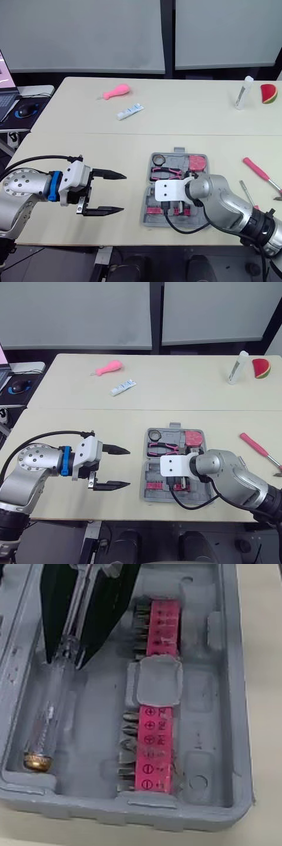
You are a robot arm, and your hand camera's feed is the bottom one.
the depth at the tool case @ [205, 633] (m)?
0.281 m
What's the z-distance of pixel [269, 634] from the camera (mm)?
297 mm
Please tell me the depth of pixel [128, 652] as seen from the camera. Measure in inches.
10.8 in
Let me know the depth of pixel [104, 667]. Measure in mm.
268 mm
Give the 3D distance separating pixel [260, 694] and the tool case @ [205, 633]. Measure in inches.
1.8 in
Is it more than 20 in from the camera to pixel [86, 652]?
no
